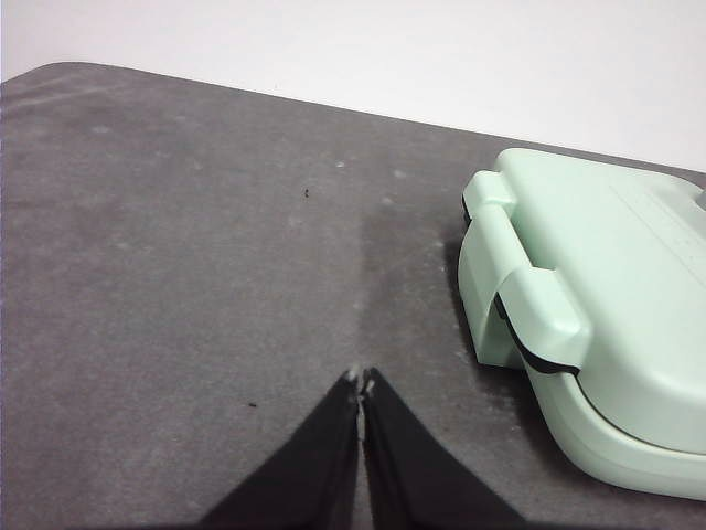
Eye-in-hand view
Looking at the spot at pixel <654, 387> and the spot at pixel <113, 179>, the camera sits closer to the spot at pixel <654, 387>.
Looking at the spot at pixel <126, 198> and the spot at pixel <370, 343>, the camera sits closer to the spot at pixel <370, 343>.
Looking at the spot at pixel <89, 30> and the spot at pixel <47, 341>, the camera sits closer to the spot at pixel <47, 341>.
